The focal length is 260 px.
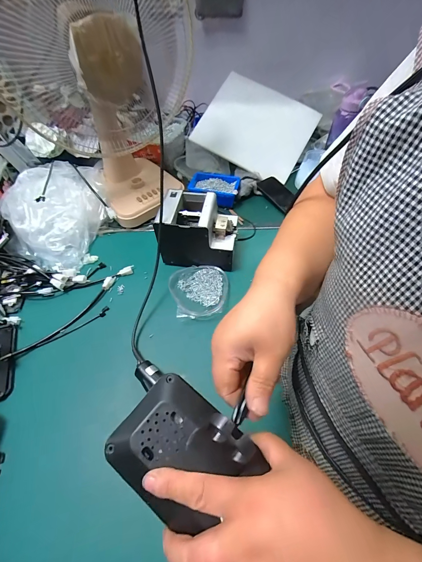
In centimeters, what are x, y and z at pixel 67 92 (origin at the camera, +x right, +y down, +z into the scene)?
(-45.5, -59.8, 82.3)

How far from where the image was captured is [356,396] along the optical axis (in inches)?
9.10

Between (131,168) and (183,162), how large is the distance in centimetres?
18.8

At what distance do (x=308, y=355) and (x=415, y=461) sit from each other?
0.418 feet

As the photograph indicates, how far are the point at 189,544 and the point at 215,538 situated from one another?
0.020 meters

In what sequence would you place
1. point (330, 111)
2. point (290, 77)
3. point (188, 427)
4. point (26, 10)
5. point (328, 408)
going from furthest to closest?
point (290, 77), point (330, 111), point (26, 10), point (328, 408), point (188, 427)

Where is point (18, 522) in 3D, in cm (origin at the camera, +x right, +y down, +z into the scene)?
(-31.5, 39.6, 42.6)

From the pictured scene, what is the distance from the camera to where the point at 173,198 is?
62.7 centimetres

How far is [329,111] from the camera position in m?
0.905

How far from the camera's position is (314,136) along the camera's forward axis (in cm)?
94.8

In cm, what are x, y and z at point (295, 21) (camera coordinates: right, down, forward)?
(31.0, -95.0, 94.8)

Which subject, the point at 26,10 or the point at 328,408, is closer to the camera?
the point at 328,408

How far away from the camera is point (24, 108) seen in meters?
0.981

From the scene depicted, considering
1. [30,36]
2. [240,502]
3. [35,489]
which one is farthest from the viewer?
[30,36]

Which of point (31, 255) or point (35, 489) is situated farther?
point (31, 255)

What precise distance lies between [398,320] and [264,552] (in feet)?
0.588

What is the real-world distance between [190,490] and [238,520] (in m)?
0.038

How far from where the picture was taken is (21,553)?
0.408 metres

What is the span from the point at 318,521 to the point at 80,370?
524mm

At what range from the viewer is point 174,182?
32.53 inches

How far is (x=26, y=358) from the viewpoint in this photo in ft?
1.836

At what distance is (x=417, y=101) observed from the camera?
16.9 cm

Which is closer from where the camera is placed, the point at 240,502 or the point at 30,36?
the point at 240,502
